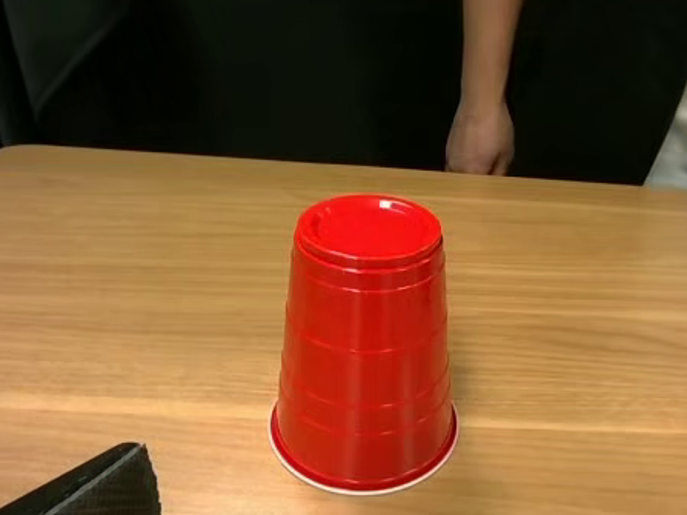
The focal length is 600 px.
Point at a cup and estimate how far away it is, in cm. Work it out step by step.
Position in the image: (361, 414)
Endpoints: (364, 196), (364, 494)
Apparent size = 494 − 196 = 298 px
Actual size ≈ 13.6 cm
Depth = focal length × actual size / apparent size = 600 × 13.6 / 298 = 27.4 cm
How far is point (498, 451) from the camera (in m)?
0.301
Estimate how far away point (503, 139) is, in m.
0.656
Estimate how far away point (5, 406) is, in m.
0.298
